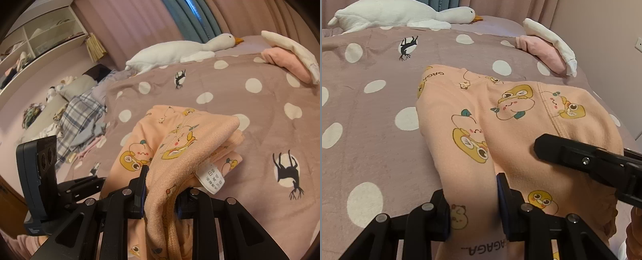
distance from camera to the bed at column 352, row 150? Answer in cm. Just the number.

21.3

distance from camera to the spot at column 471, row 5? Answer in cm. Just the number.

94.8

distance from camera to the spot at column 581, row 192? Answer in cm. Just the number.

9.5

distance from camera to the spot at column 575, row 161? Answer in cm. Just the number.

8.5

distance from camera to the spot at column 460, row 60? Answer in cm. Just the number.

47.0

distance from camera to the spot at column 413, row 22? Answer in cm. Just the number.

50.9

